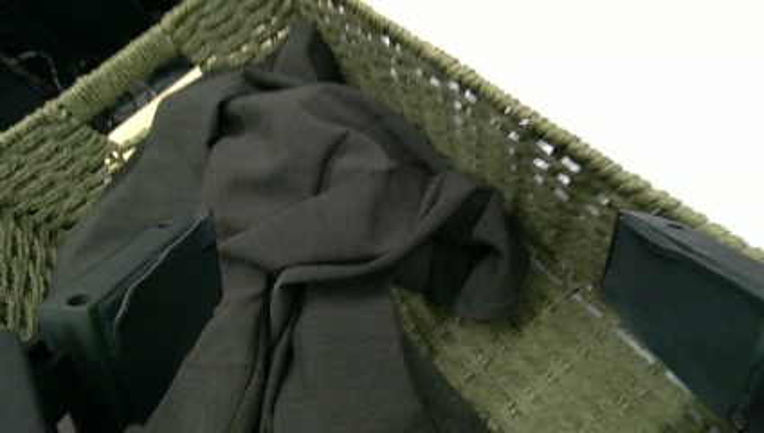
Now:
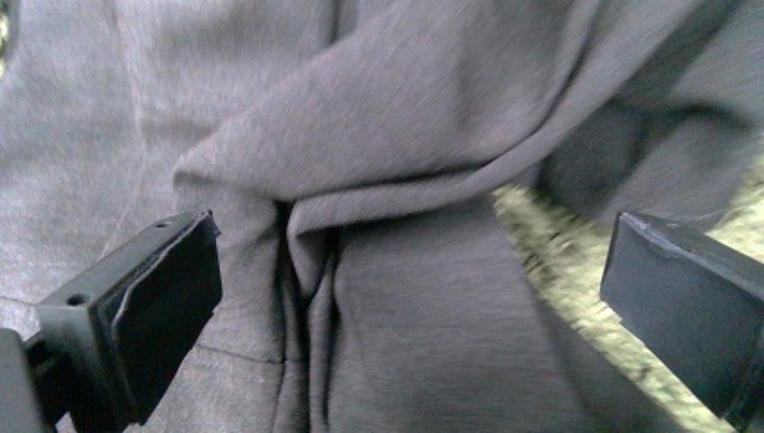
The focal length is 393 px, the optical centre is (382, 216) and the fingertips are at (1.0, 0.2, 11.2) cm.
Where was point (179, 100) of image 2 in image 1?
[228, 213]
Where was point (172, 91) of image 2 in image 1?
[225, 208]
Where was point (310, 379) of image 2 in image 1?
[267, 386]
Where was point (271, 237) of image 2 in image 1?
[259, 299]
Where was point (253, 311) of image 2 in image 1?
[240, 337]
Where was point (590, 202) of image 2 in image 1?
[451, 300]
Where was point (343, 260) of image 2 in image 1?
[301, 314]
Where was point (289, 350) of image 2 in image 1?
[257, 365]
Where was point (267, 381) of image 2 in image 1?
[240, 380]
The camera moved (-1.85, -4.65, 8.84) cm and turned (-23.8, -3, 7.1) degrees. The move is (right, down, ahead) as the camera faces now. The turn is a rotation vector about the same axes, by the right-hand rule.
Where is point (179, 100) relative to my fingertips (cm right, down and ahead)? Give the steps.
In image 1: (228, 213)
Lens distortion: small
Without the rotation = (228, 213) rotated by (23.8, 3, -7.1) degrees = (230, 62)
Parallax in x = 230 - 179 = 51 px
Pixels from centre = 230 - 382 = -152 px
Depth = (focal length * move right - pixels from centre * move ahead) / parallax = (393 * (-1.85) - (-152) * 8.84) / 51 = (-727.05 - (-1343.68)) / 51 = 616.63 / 51 = 12.1 cm
Right of the camera = (x - centre x) * depth / focal length = (179 - 382) * 12.1 / 393 = -6.3 cm
Down from the camera = (y - centre y) * depth / focal length = (100 - 216) * 12.1 / 393 = -3.6 cm
From the fingertips = (right, down, depth) - fingertips = (-6.3, -3.6, 12.1) - (1.0, 0.2, 11.2) = (-7.3, -3.8, 0.9) cm
Between the fingers? no
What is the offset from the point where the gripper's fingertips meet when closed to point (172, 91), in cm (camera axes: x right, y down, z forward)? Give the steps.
In image 1: (225, 208)
Lens distortion: small
Without the rotation = (225, 208) rotated by (23.8, 3, -7.1) degrees = (225, 56)
Parallax in x = 225 - 172 = 53 px
Pixels from centre = 225 - 382 = -157 px
Depth = (focal length * move right - pixels from centre * move ahead) / parallax = (393 * (-1.85) - (-157) * 8.84) / 53 = (-727.05 - (-1387.88)) / 53 = 660.83 / 53 = 12.5 cm
Right of the camera = (x - centre x) * depth / focal length = (172 - 382) * 12.5 / 393 = -6.7 cm
Down from the camera = (y - centre y) * depth / focal length = (91 - 216) * 12.5 / 393 = -4.0 cm
From the fingertips = (right, down, depth) - fingertips = (-6.7, -4.0, 12.5) - (1.0, 0.2, 11.2) = (-7.7, -4.2, 1.3) cm
Between the fingers? no
